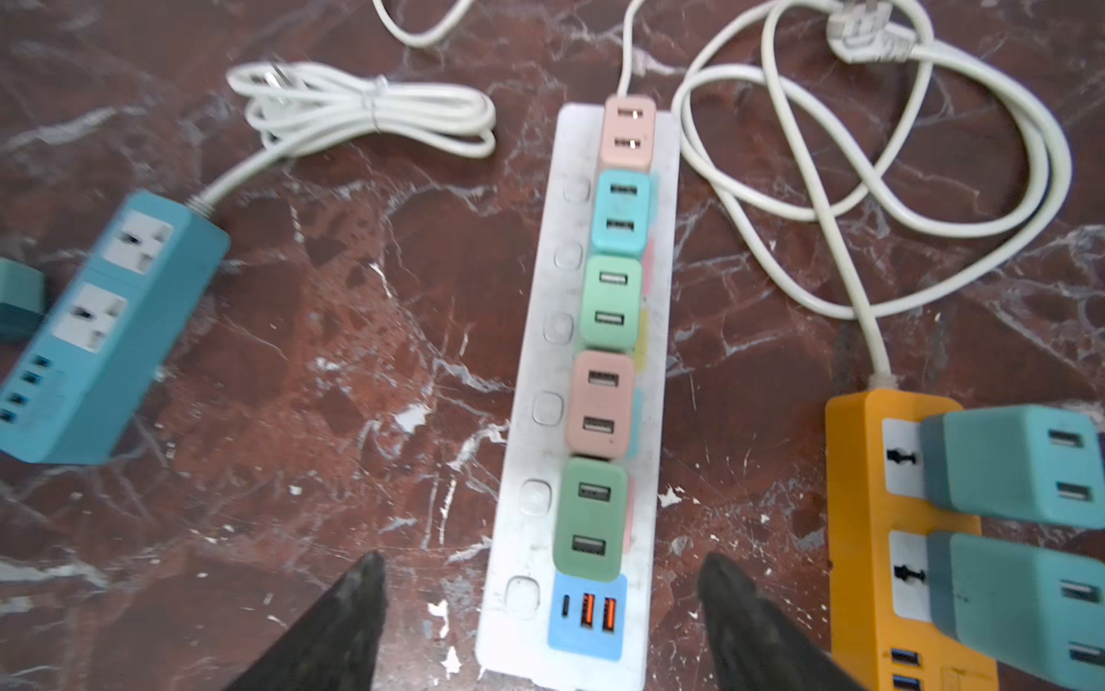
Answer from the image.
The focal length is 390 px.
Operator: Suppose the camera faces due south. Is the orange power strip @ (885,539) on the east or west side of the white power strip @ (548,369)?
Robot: west
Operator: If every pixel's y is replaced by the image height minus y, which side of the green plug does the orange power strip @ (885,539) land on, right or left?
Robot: right
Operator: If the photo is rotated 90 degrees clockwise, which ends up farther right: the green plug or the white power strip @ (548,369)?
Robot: the white power strip
